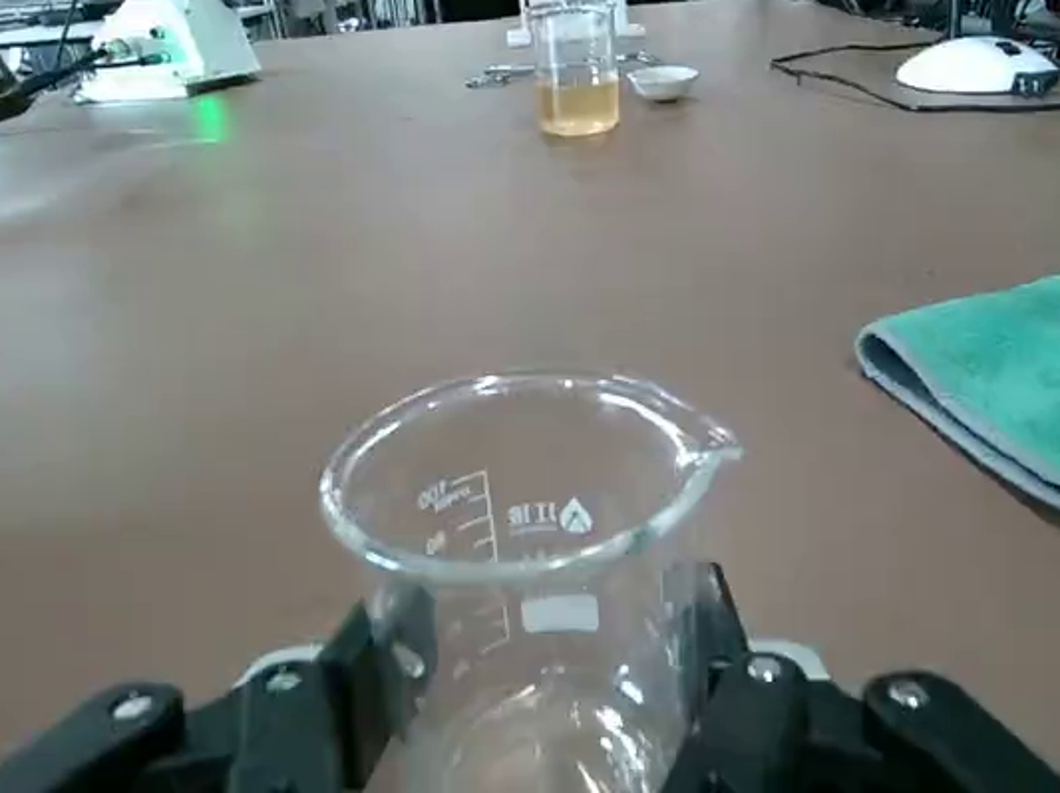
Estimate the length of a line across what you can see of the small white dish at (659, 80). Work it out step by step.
Actual size ~ 5.8 cm
Opposite edges: (631, 84), (693, 84)
Apparent size = 693 - 631 = 62 px
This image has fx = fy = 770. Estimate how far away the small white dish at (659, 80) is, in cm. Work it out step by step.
Depth = focal length * actual size / apparent size = 770 * 5.8 / 62 = 72.0 cm
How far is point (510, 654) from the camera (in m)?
0.115
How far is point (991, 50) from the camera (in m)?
0.699
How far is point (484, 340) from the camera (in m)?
0.325
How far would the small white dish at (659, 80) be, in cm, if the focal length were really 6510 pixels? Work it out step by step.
Depth = focal length * actual size / apparent size = 6510 * 5.8 / 62 = 609.0 cm
